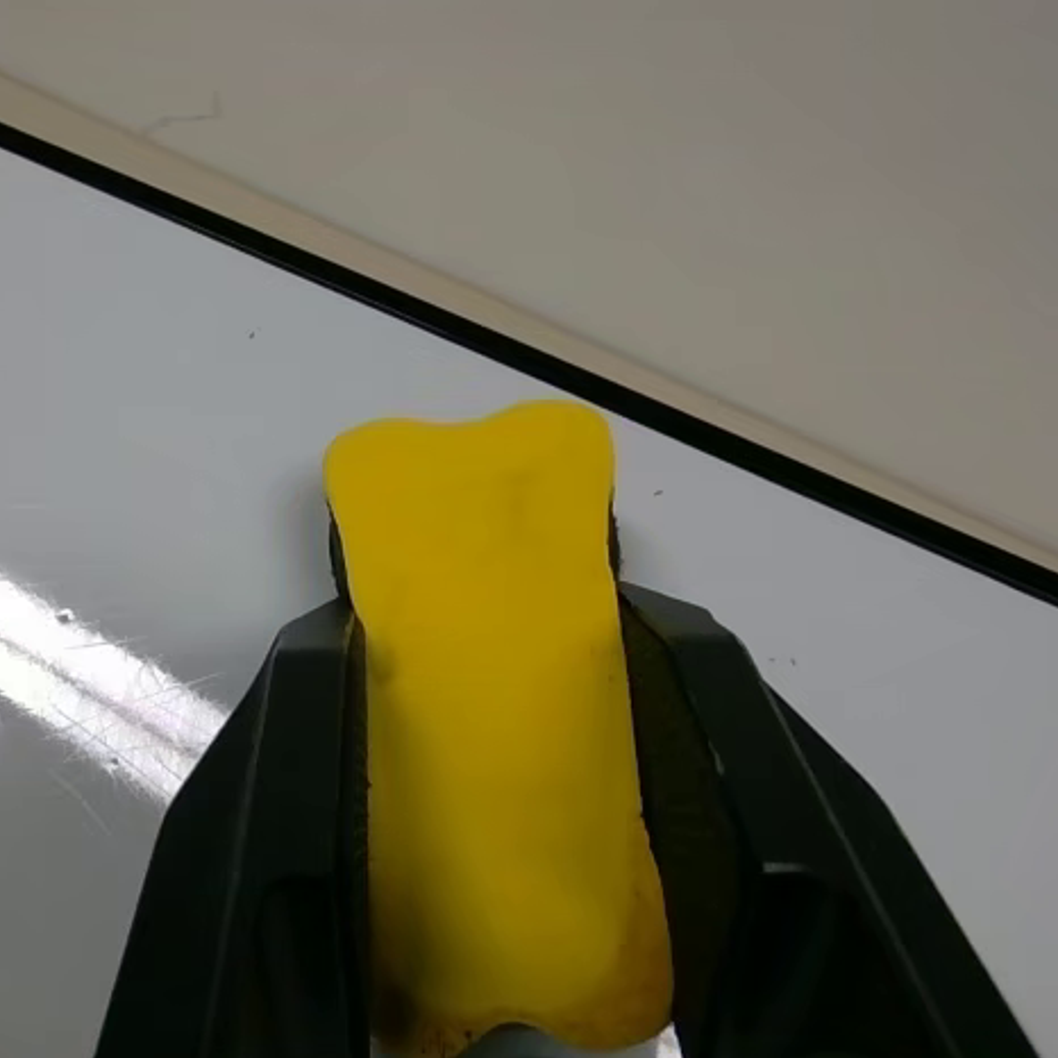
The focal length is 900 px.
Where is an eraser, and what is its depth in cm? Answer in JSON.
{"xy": [493, 707], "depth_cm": 8.8}
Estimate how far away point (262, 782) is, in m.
0.067
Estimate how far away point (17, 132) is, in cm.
15.1
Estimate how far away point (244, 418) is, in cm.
13.1
